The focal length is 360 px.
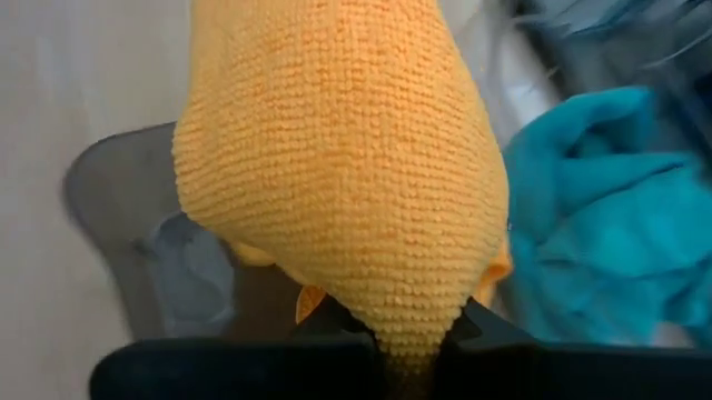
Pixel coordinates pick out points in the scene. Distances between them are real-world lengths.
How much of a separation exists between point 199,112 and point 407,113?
0.161ft

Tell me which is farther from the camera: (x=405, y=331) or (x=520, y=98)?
(x=520, y=98)

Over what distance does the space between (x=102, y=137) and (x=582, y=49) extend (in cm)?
40.6

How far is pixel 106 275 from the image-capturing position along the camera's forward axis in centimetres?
18.7

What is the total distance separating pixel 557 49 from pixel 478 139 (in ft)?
1.086

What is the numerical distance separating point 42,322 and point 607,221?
0.310m

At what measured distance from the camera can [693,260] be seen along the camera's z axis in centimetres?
21.5

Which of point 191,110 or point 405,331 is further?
point 191,110

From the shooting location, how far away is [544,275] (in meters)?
0.224

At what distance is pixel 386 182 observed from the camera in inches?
2.75

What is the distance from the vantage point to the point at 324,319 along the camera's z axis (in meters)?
0.064

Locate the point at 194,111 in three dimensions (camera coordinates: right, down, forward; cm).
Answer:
(-3.9, -2.2, 8.7)

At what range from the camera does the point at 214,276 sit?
0.662ft

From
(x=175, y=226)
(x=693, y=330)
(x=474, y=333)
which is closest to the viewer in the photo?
(x=474, y=333)

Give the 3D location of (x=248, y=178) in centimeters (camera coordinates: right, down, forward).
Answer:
(-2.3, -0.5, 7.5)

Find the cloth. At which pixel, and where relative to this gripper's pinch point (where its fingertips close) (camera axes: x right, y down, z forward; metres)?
[346, 167], offset (-0.013, -0.025, -0.039)

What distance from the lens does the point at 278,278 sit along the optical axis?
0.697ft

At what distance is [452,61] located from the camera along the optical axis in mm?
84
